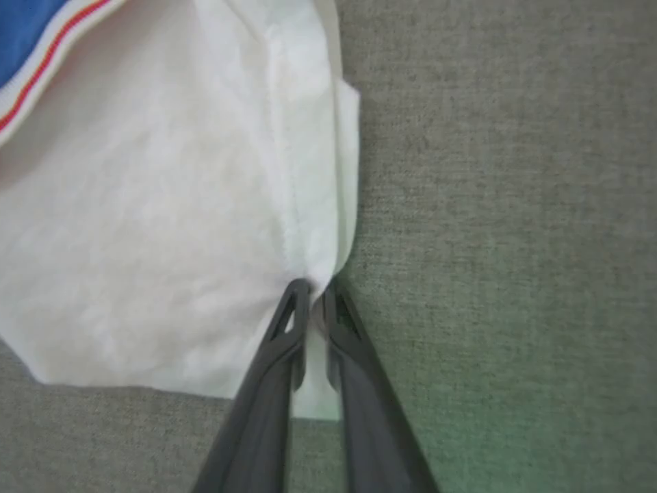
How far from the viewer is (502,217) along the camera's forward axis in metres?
0.093

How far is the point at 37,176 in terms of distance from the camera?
0.095 meters

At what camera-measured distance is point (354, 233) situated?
0.096m

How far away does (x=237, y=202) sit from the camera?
9.7 centimetres

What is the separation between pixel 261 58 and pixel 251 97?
1.1 centimetres

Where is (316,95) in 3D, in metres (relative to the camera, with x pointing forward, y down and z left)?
(0.091, -0.041, 0.003)

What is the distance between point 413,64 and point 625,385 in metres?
0.103

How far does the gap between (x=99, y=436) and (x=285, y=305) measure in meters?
0.076

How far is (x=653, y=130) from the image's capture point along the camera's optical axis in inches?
3.59

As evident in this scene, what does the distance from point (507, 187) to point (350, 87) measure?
0.051 m

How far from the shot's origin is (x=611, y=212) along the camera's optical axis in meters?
0.090

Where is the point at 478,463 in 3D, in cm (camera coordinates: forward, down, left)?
(8.7, 5.6, -3.9)

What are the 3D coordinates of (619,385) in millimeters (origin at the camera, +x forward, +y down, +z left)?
(85, 35, -73)

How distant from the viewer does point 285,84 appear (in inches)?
3.62

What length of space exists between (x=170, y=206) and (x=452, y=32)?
9.8 centimetres

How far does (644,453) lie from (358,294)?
81mm

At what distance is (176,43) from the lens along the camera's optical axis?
98mm

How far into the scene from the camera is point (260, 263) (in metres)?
0.096
